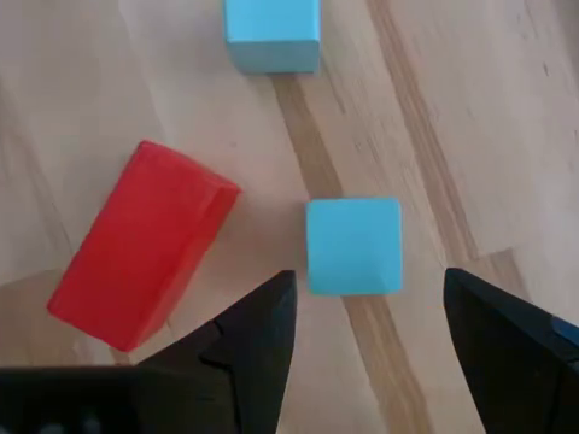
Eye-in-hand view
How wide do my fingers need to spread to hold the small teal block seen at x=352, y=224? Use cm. Approximately 2.9 centimetres.
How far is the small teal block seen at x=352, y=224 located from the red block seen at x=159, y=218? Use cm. Approximately 5.9 centimetres.
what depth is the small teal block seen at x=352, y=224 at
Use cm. Approximately 12.2 centimetres.
